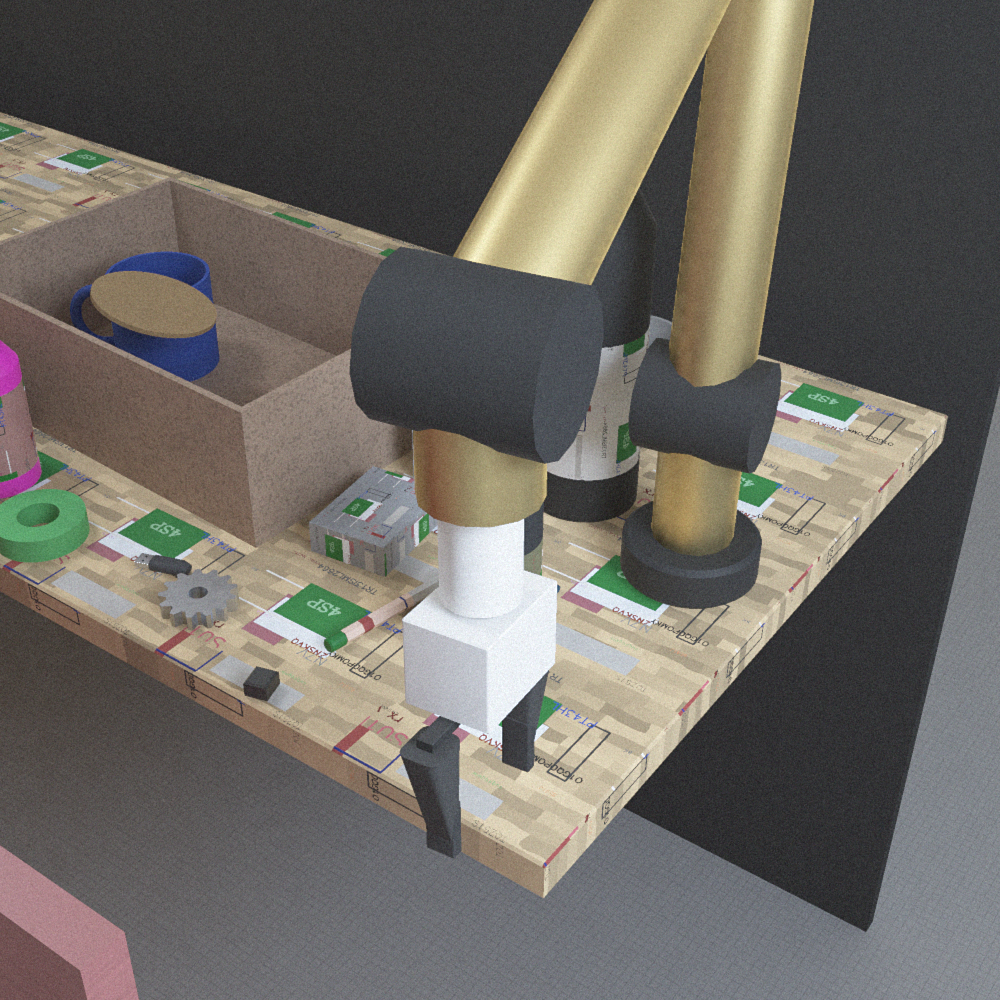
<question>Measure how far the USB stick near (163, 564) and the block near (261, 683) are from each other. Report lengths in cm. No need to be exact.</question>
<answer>16 centimeters</answer>
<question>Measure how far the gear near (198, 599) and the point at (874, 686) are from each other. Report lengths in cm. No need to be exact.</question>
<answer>85 centimeters</answer>
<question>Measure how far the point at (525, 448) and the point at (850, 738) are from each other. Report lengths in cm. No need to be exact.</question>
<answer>115 centimeters</answer>
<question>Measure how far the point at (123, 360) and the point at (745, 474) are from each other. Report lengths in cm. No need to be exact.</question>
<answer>51 centimeters</answer>
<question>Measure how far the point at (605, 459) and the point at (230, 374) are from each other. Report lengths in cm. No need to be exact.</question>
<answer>40 centimeters</answer>
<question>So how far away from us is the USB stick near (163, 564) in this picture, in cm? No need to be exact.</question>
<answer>106 centimeters</answer>
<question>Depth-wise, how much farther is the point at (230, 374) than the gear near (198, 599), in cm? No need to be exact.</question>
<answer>28 centimeters</answer>
